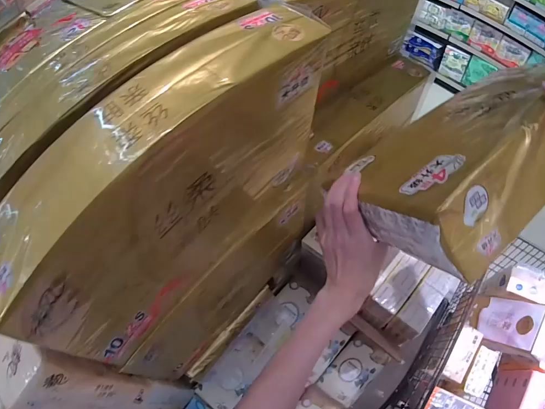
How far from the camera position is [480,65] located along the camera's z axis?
80.48 inches

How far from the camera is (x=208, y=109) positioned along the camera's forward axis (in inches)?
10.55

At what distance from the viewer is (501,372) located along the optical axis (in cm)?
80.7

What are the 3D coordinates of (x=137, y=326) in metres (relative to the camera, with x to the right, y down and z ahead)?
(-0.174, 0.136, 0.372)

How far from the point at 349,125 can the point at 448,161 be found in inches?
13.80

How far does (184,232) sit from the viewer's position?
14.05 inches

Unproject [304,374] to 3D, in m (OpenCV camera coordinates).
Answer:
(0.029, 0.199, 0.362)

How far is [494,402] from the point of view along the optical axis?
771mm

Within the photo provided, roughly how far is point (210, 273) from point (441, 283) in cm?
51.1

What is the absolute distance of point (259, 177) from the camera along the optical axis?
0.423 metres

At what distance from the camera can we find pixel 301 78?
34.1 centimetres

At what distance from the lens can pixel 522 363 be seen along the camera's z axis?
719 millimetres

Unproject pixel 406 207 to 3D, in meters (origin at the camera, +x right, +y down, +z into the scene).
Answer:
(0.111, 0.001, 0.267)

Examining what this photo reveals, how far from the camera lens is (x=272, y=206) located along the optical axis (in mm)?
513

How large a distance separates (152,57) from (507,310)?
1.033 metres
